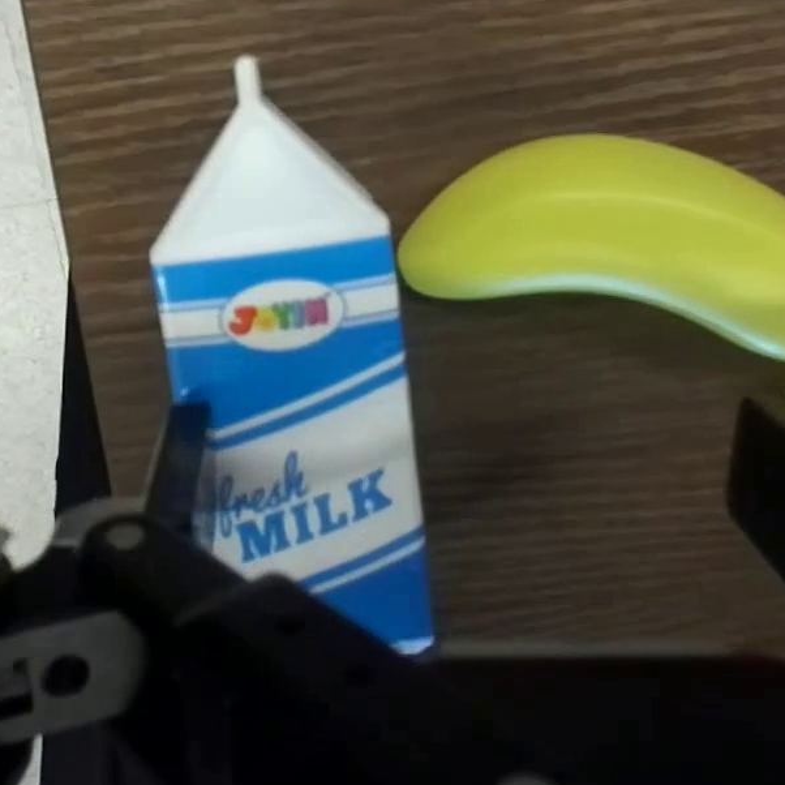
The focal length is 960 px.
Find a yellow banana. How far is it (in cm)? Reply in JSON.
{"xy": [631, 224], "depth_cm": 17.2}
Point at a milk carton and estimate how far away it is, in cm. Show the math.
Location: (307, 387)
Opposite edges: (168, 375), (403, 346)
Apparent span = √((403 - 168)² + (375 - 346)²) = 237 px
True span ≈ 3.9 cm
Depth = focal length × true span / apparent span = 960 × 3.9 / 237 = 15.8 cm
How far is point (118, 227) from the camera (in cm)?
19.6
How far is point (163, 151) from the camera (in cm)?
19.2
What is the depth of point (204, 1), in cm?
18.6
